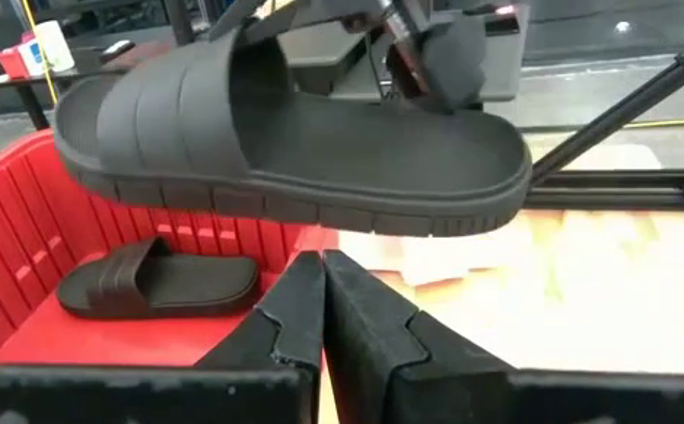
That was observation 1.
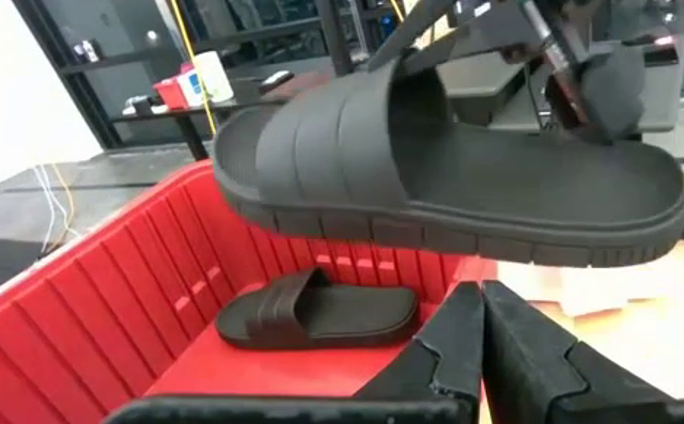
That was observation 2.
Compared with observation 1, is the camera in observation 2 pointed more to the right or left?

Left.

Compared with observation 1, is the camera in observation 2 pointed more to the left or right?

Left.

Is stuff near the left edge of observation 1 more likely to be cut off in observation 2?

No.

